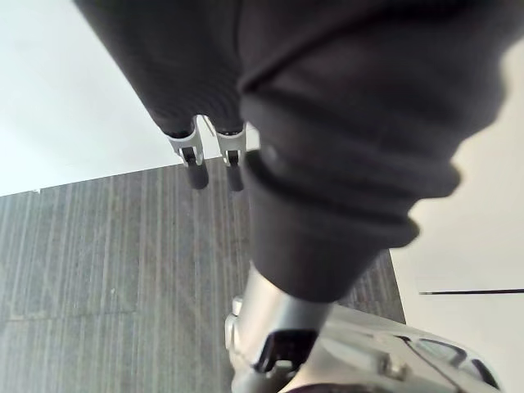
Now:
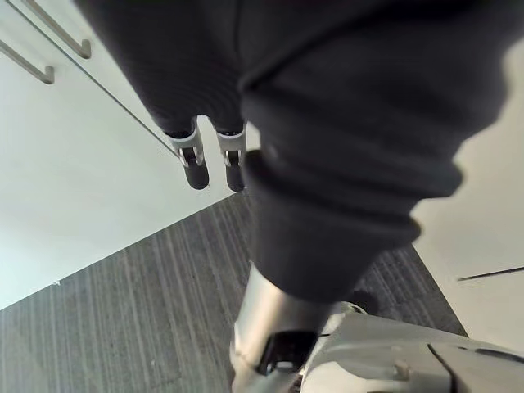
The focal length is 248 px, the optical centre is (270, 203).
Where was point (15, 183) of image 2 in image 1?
[19, 73]
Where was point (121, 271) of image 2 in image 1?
[104, 197]
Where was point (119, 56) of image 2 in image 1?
on the gripper
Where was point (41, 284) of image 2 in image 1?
[21, 187]
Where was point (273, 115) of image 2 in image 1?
on the gripper
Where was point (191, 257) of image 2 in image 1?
[176, 204]
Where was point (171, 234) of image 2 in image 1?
[163, 175]
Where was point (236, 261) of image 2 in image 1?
[219, 220]
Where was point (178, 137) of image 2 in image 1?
on the gripper
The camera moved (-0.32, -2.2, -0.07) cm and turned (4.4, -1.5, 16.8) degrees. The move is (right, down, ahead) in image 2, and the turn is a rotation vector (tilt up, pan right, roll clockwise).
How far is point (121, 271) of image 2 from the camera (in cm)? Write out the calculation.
In image 1: (104, 197)
Lens distortion: small
Without the rotation = (104, 197) rotated by (-4.4, 1.5, -16.8) degrees = (120, 263)
Disparity in y = 263 - 271 = -8 px, too small to triangulate
Depth by eye ≈ 70.6 cm
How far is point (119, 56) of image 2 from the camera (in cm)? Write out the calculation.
In image 1: it moves with the camera, so can't triangulate
Depth by eye ≈ 7.2 cm
